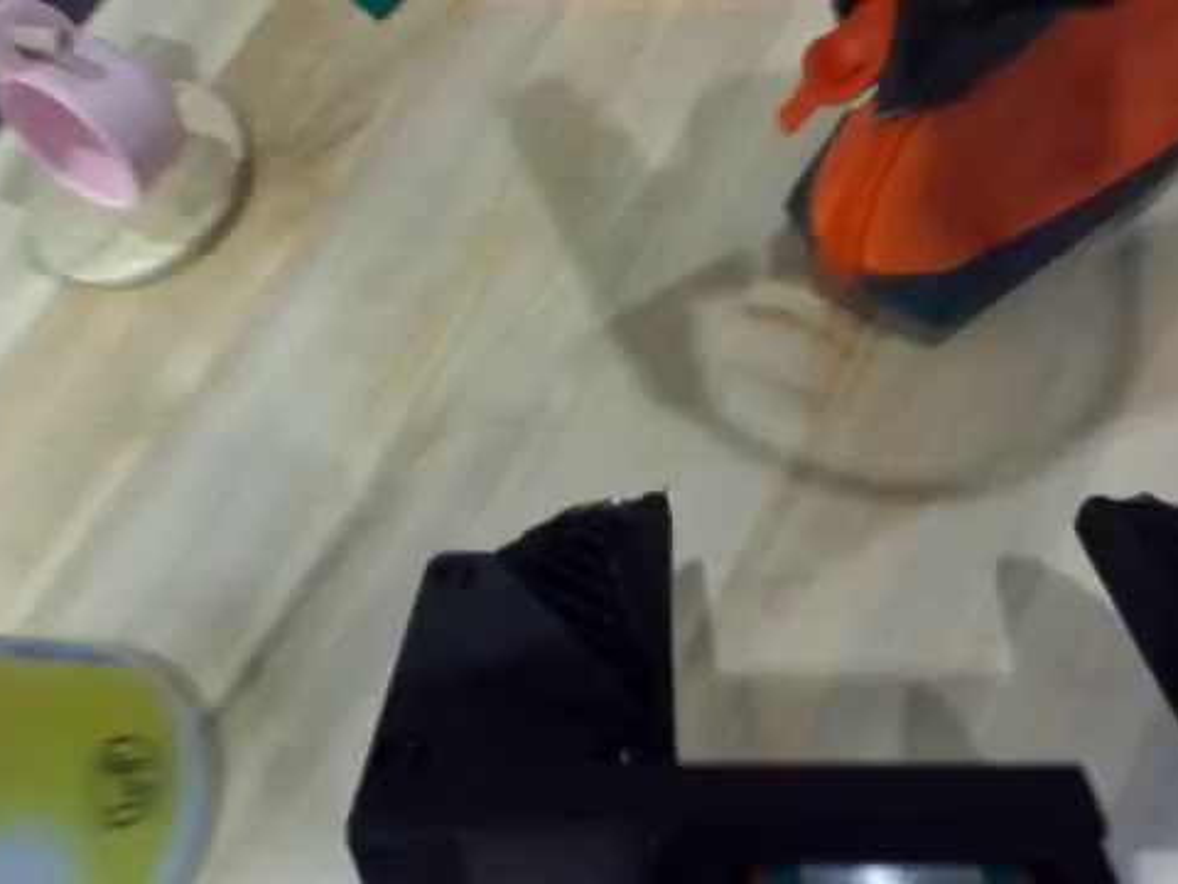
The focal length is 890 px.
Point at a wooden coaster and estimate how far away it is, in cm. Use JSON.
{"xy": [106, 246], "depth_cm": 37.9}
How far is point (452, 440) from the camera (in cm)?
33.6
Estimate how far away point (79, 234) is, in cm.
38.3
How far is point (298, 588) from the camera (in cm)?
32.9
